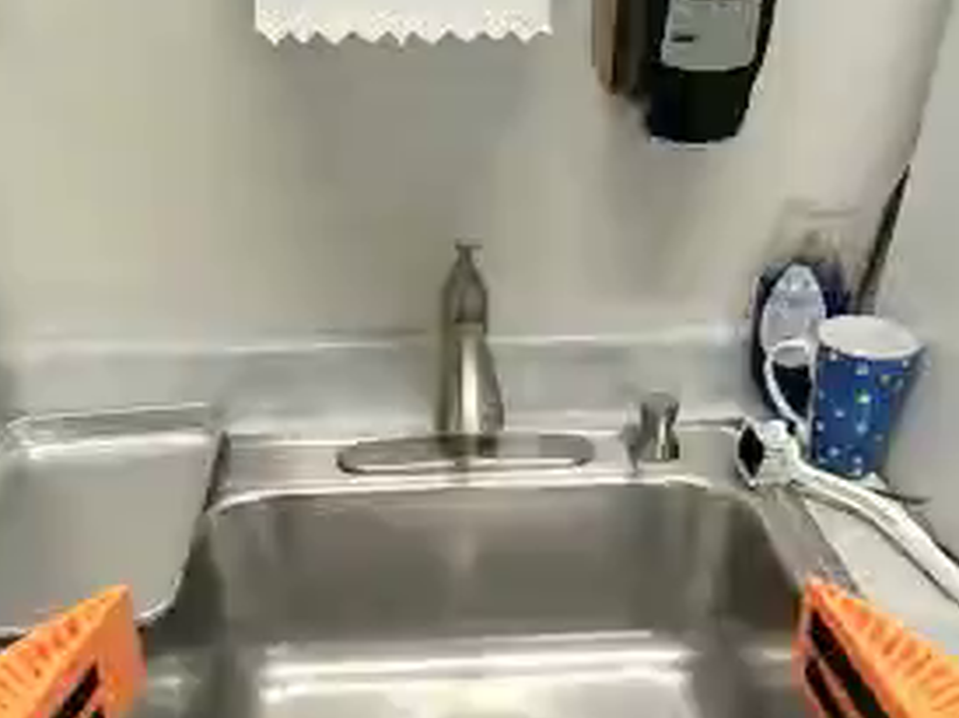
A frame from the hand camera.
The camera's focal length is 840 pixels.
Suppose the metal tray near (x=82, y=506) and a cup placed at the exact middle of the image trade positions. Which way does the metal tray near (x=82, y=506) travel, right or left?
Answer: Right.
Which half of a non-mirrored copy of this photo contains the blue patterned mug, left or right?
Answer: Right.
